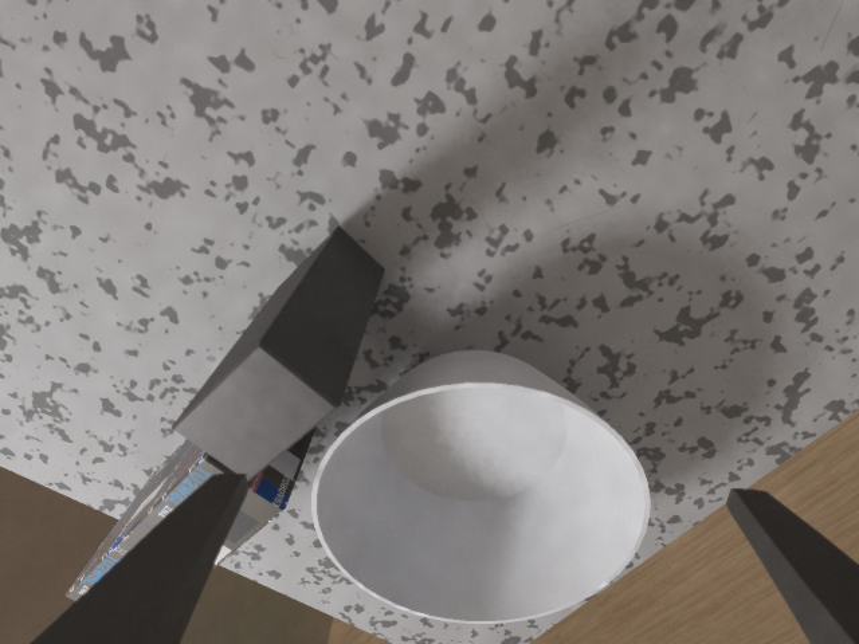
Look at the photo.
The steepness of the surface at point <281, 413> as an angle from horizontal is 0 deg.
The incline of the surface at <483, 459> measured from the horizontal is 0 deg.
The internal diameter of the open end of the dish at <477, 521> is 5.0 inches.
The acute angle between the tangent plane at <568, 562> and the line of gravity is 19 deg.
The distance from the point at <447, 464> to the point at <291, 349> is 5.9 inches.
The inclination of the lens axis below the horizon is 62 deg.
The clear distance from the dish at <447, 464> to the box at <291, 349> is 0.9 inches.
